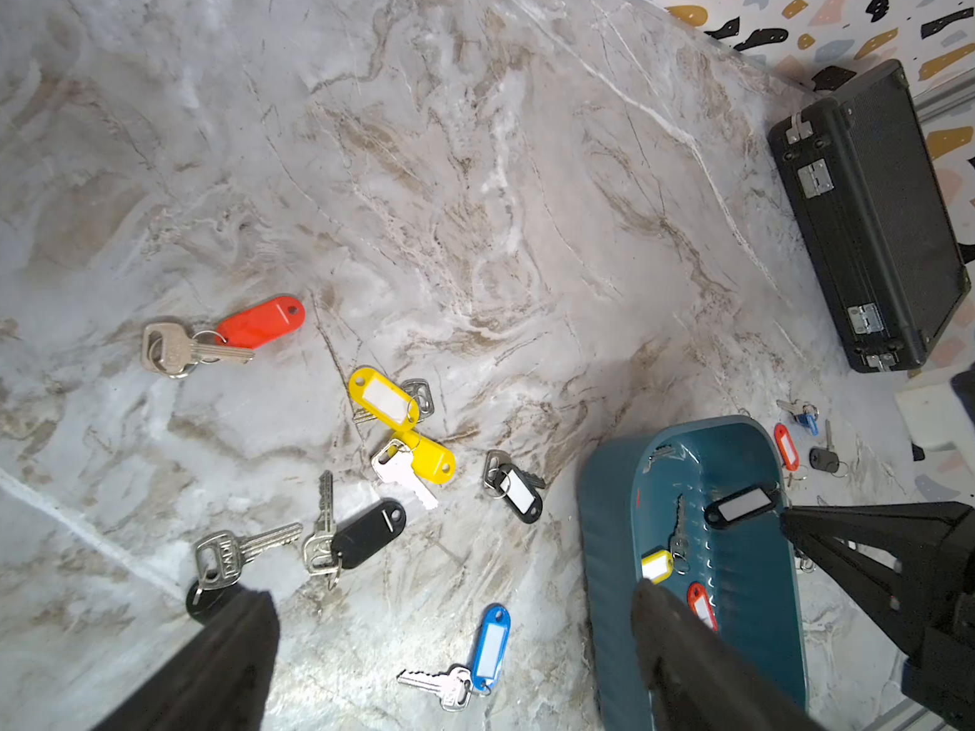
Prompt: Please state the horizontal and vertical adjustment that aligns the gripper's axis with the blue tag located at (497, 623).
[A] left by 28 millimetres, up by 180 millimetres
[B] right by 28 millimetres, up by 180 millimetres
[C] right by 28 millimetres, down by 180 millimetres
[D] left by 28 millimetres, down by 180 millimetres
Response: [C] right by 28 millimetres, down by 180 millimetres

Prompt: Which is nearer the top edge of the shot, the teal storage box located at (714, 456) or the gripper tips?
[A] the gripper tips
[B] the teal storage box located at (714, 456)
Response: [B] the teal storage box located at (714, 456)

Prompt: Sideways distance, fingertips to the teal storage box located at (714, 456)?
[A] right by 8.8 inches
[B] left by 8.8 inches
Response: [A] right by 8.8 inches

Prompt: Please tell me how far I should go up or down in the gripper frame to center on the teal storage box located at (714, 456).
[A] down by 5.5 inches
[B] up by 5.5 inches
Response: [A] down by 5.5 inches

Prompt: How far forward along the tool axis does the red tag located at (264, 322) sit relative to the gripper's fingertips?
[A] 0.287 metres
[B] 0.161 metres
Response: [B] 0.161 metres

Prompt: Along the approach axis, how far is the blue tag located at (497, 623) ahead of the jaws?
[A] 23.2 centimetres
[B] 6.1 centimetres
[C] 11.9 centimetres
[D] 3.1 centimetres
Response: [C] 11.9 centimetres

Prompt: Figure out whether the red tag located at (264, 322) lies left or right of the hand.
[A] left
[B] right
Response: [A] left

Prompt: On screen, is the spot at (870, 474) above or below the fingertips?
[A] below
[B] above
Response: [B] above

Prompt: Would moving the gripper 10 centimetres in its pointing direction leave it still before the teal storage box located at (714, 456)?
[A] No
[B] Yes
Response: [B] Yes

